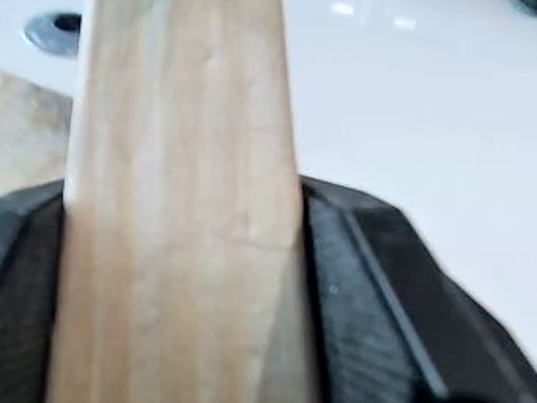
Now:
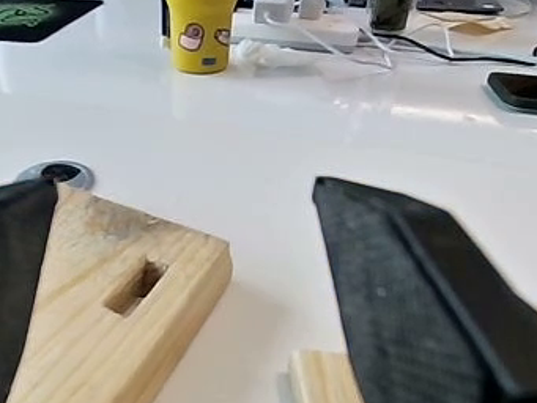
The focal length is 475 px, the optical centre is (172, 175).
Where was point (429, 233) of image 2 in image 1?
on the gripper
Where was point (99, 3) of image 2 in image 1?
out of view
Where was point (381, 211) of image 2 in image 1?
on the gripper
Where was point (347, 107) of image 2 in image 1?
out of view
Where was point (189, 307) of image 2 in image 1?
hidden
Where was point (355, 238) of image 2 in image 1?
on the gripper
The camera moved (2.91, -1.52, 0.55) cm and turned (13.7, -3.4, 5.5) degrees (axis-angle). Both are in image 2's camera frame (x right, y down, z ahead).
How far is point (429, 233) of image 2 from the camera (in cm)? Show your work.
In image 1: it moves with the camera, so can't triangulate
Depth by eye ~ 6.7 cm
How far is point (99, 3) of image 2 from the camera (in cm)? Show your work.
In image 1: out of view, so can't triangulate
Depth by eye ~ 84.2 cm
